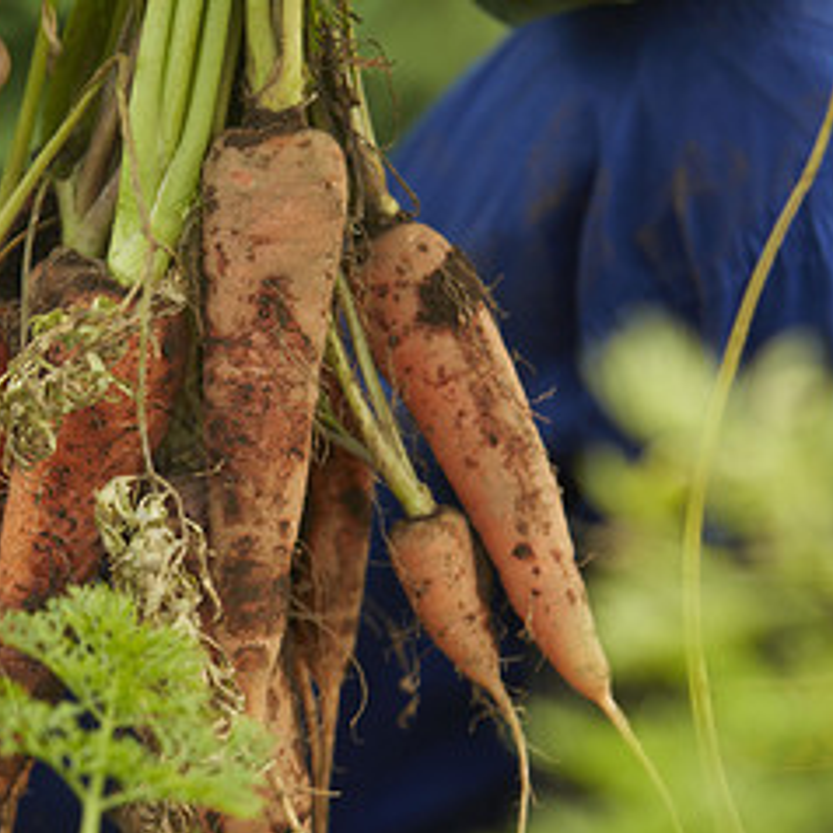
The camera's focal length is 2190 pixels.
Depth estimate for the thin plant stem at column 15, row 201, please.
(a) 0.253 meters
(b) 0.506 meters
(b)

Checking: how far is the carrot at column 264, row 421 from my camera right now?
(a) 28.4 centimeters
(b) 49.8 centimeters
(b)

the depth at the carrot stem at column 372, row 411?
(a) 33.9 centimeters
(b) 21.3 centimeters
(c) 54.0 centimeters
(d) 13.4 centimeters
(c)

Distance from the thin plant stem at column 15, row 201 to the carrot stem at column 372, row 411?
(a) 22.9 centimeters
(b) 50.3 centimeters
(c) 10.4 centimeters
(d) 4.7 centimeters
(c)

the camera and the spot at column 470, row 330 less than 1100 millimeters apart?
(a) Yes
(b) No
(a)

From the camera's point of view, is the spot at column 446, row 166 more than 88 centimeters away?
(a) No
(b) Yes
(a)

